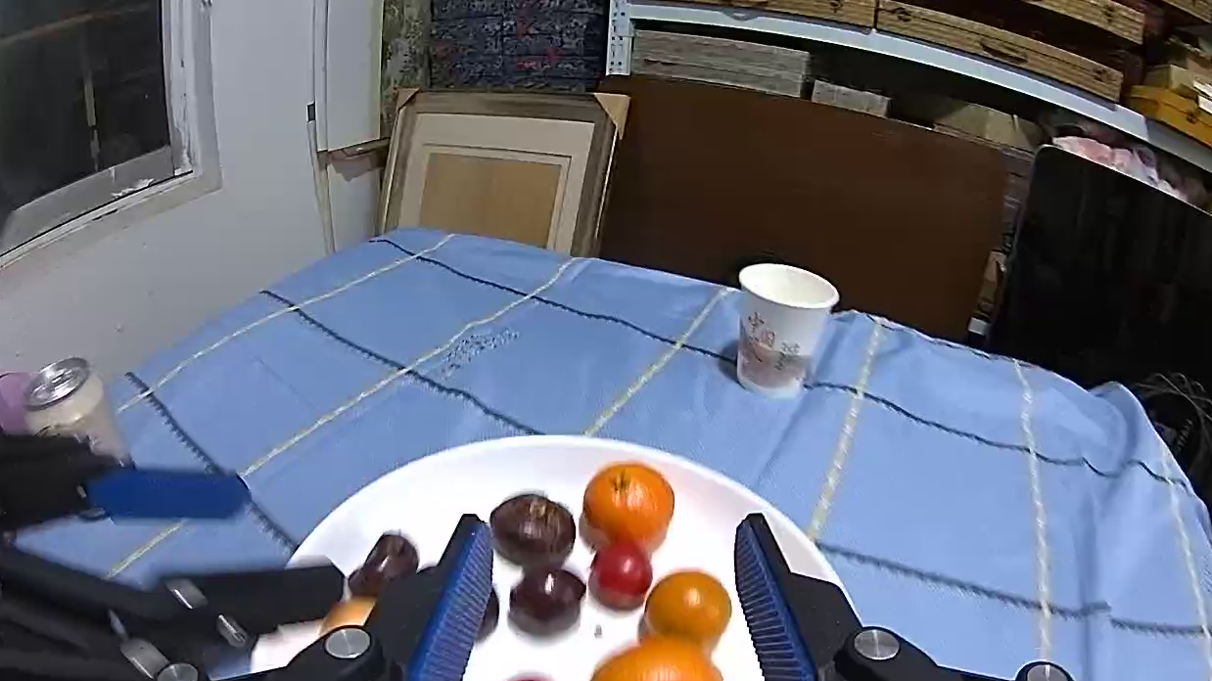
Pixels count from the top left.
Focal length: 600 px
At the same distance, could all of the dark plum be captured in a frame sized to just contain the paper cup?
yes
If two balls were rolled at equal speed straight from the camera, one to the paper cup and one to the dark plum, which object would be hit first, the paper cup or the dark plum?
the dark plum
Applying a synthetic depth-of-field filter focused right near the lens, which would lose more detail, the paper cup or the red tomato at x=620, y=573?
the paper cup
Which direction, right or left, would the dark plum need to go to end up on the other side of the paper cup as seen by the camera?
right
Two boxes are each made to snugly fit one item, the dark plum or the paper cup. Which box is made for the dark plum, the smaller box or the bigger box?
the smaller box
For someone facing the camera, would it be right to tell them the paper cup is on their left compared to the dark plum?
yes
